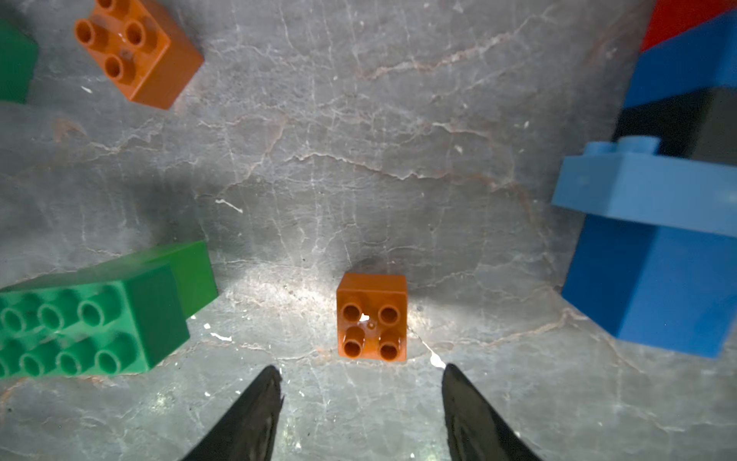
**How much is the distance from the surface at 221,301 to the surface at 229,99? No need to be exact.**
0.10 m

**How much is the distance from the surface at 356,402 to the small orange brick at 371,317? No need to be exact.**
0.07 m

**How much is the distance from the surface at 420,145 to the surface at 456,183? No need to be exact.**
0.02 m

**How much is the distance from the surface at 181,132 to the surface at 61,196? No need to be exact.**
0.09 m

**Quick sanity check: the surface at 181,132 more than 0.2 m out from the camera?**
nope

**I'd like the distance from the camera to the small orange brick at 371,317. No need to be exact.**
0.11 m

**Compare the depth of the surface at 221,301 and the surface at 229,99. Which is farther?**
the surface at 221,301

